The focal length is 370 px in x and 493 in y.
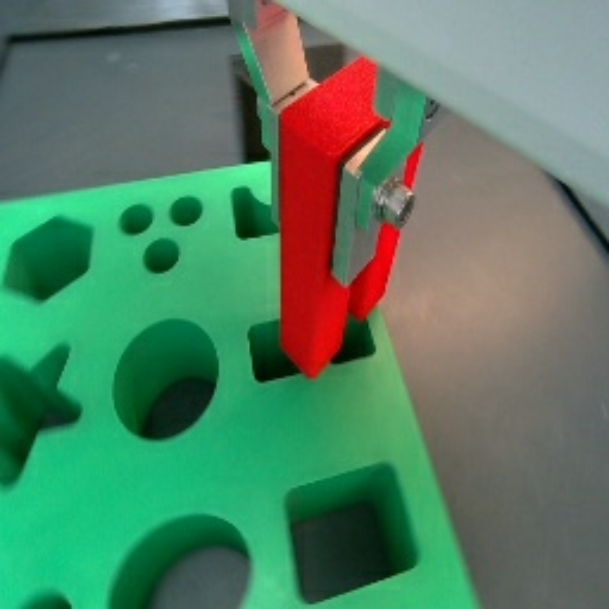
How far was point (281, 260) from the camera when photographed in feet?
0.495

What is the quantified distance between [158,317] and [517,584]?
222mm

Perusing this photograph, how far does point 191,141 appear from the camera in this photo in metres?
0.360

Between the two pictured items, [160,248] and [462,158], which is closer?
[160,248]

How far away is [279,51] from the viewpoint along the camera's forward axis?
0.120 meters

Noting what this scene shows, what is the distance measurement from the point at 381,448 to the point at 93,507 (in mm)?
130

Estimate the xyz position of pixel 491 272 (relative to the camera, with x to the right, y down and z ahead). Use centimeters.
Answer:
(15.5, -2.1, 29.6)

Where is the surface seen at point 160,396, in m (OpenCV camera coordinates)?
(-0.088, 0.043, 0.238)

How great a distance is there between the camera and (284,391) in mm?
188

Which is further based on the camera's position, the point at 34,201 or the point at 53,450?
the point at 34,201

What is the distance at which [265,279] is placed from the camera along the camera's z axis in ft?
0.724

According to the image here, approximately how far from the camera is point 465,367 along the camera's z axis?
10.07 inches

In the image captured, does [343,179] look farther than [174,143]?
No

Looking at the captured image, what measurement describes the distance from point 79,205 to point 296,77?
0.609 feet

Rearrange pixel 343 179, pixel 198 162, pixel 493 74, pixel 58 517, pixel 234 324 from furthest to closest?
pixel 198 162
pixel 234 324
pixel 58 517
pixel 343 179
pixel 493 74

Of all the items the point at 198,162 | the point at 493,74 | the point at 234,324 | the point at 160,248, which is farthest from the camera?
the point at 198,162

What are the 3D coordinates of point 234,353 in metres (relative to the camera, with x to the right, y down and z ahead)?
(-0.033, 0.018, 0.197)

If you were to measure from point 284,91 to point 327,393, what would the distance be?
11.0 cm

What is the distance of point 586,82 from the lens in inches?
2.29

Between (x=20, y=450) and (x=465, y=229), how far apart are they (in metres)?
0.335

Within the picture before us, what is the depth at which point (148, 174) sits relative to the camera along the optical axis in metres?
0.336

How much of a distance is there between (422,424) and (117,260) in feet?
0.666

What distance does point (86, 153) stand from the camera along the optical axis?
1.138ft
